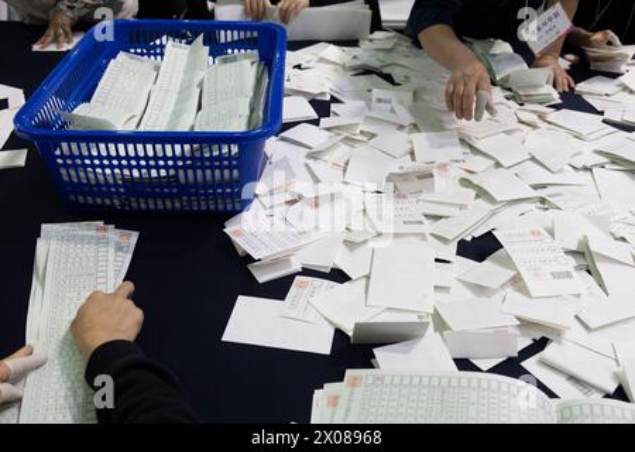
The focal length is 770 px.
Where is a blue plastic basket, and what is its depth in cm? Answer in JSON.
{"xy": [151, 153], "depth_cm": 107.7}
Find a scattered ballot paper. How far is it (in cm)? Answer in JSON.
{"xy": [274, 328], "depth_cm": 95.4}
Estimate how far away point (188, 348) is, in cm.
92.9
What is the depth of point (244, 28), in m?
1.38
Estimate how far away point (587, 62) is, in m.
1.56
